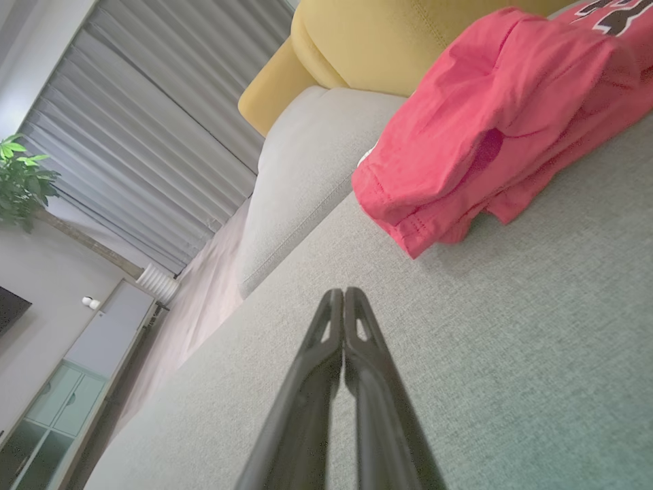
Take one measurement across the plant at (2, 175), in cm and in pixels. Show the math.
Real span ≈ 73.8 cm
Endpoints: (2, 225), (3, 139)
Apparent span = sqrt((3 - 2)^2 + (225 - 139)^2) = 86 px
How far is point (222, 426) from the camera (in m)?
0.298
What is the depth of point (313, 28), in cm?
122.0
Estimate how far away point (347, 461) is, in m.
0.183
